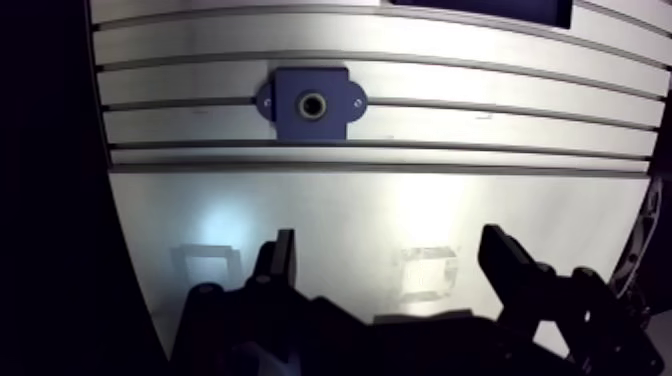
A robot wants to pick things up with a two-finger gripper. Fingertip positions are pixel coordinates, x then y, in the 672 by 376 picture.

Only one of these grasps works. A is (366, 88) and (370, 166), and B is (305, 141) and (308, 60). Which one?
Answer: B

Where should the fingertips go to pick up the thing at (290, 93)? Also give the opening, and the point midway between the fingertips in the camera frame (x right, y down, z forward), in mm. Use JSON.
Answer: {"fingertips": [[301, 60], [302, 141]], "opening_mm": 90, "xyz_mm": [-21, -96, 403]}

